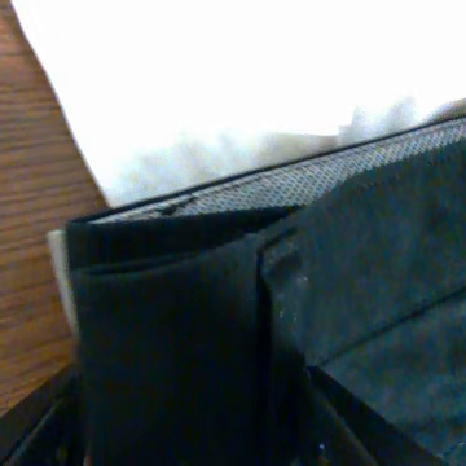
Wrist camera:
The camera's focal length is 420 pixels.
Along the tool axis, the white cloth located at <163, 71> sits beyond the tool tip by 4.9 cm.
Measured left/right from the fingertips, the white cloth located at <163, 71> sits 0.7 cm left.
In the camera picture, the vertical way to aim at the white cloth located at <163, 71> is up.
